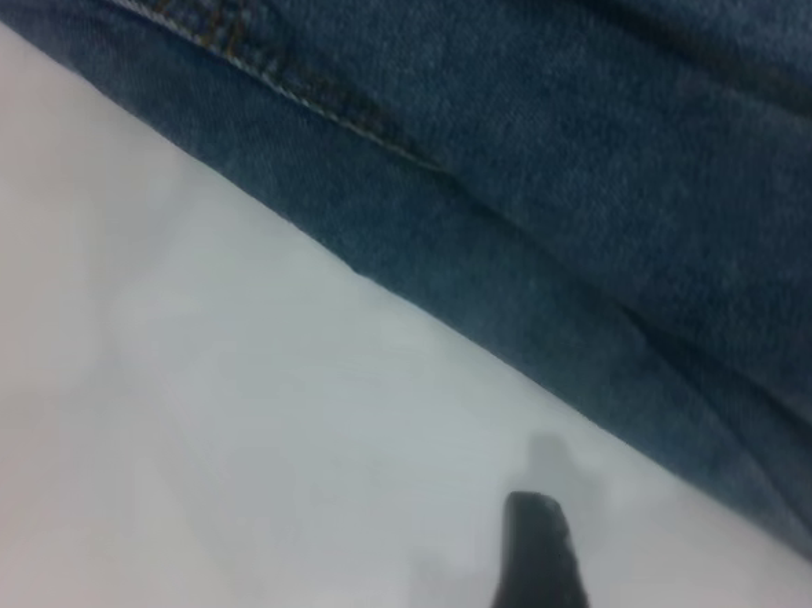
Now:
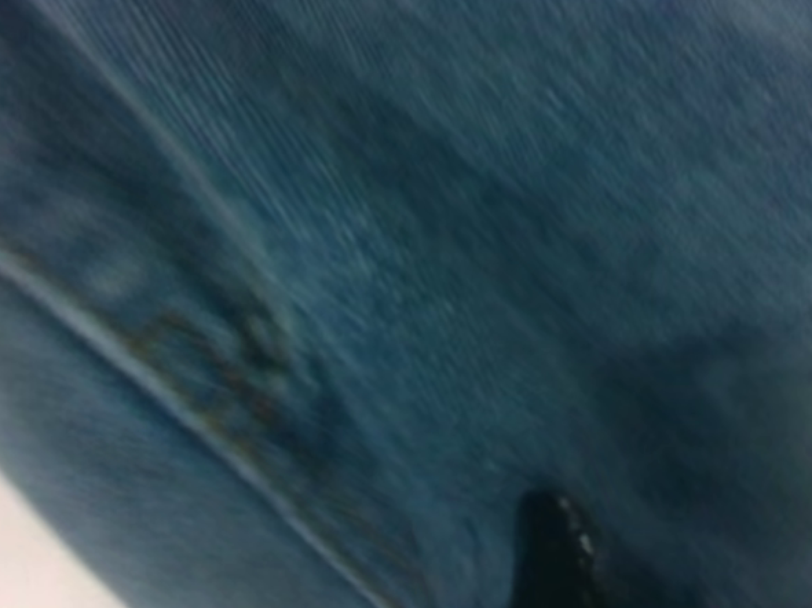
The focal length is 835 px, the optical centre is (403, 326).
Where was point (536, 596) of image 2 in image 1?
on the gripper
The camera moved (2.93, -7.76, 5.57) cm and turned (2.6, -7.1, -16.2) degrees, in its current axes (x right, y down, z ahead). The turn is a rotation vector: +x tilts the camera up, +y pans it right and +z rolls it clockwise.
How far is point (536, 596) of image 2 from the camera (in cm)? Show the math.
Same point in image 1: it moves with the camera, so can't triangulate
Depth ≈ 9.6 cm
